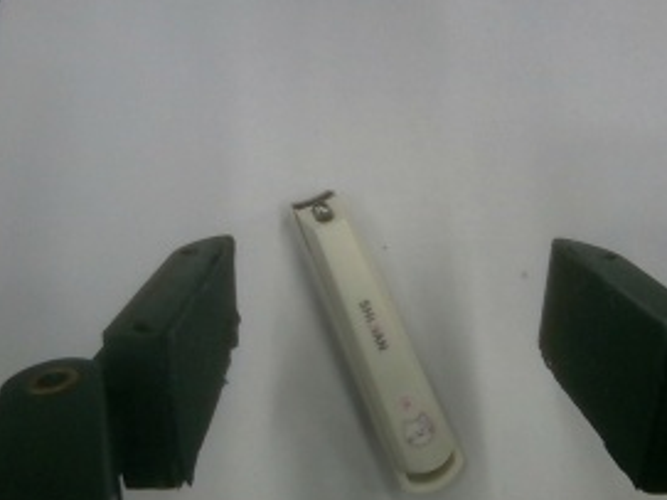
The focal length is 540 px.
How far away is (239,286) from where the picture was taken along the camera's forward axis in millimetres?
130

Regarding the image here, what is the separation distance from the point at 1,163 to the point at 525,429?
0.472 ft

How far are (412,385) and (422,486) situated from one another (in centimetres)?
2.1

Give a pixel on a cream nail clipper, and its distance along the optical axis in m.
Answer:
[380, 343], 0.123 m

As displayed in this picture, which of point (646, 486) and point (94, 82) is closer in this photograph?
point (646, 486)

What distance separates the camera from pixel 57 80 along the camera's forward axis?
0.142 meters

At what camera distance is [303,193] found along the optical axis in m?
0.137

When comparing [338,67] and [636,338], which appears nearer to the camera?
[636,338]

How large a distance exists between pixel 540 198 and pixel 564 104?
0.101ft

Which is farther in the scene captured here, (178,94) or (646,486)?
(178,94)

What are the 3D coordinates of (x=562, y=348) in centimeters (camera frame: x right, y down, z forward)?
(3.9, 1.7, 9.1)

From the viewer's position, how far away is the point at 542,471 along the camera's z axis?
4.79 inches

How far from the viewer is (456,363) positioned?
0.127 m

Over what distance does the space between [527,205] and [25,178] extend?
12.9 cm

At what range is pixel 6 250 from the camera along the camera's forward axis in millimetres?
129

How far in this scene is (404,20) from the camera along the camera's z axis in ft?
0.506

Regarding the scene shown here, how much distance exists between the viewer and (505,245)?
0.447 ft

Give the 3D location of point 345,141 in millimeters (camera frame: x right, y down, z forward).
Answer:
(3, -29, 142)
